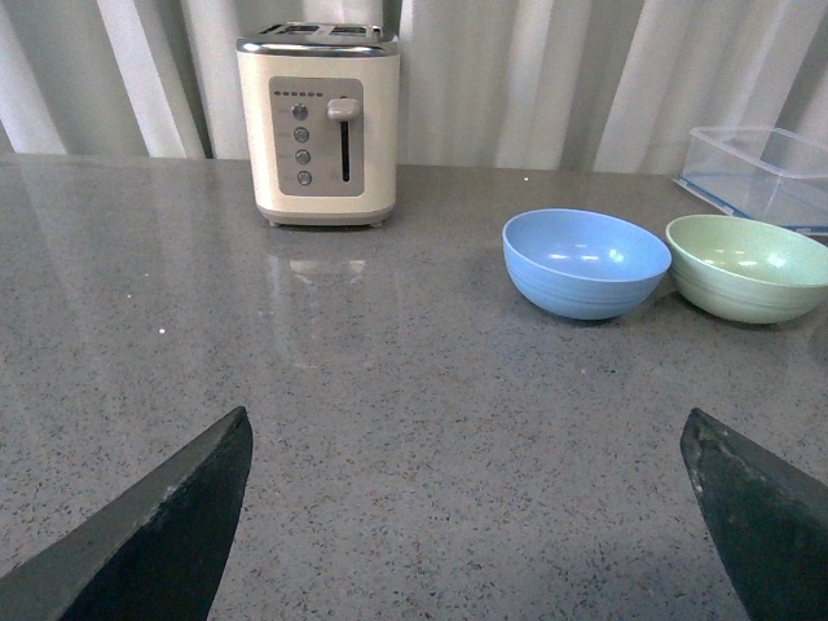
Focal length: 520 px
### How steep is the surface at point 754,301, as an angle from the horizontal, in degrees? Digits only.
74

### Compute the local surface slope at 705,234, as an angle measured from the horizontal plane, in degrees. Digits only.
59

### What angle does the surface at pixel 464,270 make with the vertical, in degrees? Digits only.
90

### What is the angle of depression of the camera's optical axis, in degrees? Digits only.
32

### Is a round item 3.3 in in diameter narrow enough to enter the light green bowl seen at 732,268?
yep

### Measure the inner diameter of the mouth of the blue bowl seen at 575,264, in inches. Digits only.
5.1

